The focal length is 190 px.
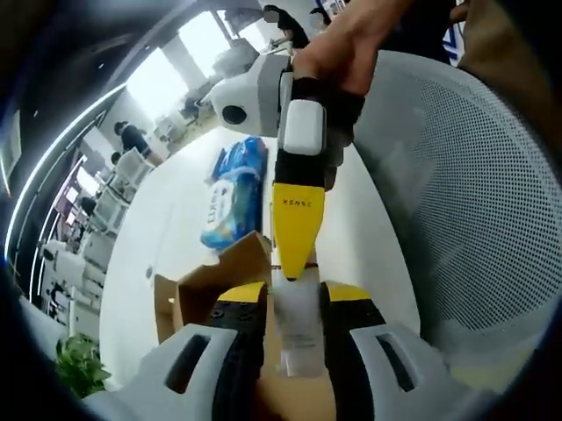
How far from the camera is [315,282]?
0.333 ft

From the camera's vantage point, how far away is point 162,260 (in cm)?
39.8

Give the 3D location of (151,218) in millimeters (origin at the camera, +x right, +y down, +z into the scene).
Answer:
(-522, 57, 563)

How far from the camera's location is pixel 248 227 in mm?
307

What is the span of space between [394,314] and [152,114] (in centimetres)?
584.9

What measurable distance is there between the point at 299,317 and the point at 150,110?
5813mm

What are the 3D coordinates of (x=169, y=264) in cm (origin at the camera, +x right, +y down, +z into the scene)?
(-30.4, 15.4, 38.1)

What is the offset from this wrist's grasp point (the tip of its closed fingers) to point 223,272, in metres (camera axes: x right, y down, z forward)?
(-0.089, 0.045, 0.112)

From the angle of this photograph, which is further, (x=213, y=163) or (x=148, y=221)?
(x=148, y=221)

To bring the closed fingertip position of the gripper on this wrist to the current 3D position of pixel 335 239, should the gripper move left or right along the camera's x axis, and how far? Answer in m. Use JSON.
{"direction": "right", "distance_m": 0.072}

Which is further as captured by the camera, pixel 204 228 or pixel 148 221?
pixel 148 221

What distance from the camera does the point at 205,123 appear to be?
3.700m

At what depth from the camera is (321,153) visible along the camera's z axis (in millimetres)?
96

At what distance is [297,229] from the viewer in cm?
8.8

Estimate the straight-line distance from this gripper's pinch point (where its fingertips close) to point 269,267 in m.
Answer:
0.156

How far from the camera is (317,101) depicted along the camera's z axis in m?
0.104

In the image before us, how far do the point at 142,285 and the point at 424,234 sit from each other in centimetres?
66.0

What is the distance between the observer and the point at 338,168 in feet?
1.143

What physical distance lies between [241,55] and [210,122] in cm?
427.3

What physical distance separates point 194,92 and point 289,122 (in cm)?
532.1

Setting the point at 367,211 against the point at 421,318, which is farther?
the point at 367,211

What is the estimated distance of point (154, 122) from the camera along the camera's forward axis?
144.92 inches

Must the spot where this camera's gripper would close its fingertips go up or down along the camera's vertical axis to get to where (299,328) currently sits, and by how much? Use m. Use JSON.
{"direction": "down", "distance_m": 0.018}

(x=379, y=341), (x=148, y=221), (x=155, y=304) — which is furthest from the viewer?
(x=148, y=221)

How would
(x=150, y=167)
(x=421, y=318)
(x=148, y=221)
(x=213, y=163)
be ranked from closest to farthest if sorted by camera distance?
(x=421, y=318), (x=213, y=163), (x=148, y=221), (x=150, y=167)

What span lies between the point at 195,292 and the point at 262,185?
0.258m

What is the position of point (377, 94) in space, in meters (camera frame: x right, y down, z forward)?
(0.148, -0.184, 0.248)
